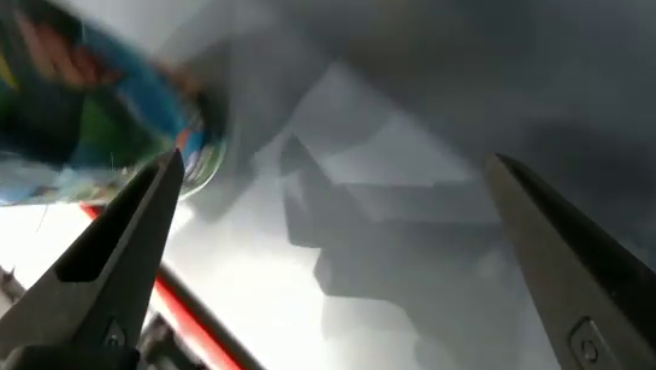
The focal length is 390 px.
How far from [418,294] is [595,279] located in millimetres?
125

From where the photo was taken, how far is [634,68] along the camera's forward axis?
197 mm

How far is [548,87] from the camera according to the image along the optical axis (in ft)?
0.66

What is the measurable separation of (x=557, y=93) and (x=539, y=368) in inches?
5.27

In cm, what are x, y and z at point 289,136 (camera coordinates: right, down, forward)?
(-2.1, -2.6, 20.8)

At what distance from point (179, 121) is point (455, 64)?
0.14 metres

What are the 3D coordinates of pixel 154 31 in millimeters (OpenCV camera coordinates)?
(-100, -88, 218)

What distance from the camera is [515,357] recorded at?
0.634 feet

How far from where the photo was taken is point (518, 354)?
0.634ft

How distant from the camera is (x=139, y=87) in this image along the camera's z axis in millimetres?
141

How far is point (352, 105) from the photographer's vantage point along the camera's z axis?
0.21 metres

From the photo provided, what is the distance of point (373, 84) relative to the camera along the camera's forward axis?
8.12 inches

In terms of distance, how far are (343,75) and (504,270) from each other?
127 millimetres

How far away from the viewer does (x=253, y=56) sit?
0.697 feet

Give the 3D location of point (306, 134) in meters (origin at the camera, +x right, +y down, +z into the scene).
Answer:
(-0.012, -0.027, 0.207)

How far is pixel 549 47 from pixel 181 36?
0.20 m

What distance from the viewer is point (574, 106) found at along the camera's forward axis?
0.20 m

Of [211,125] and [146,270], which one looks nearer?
[146,270]

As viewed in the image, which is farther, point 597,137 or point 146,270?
point 597,137

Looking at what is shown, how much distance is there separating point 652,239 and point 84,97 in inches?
9.57
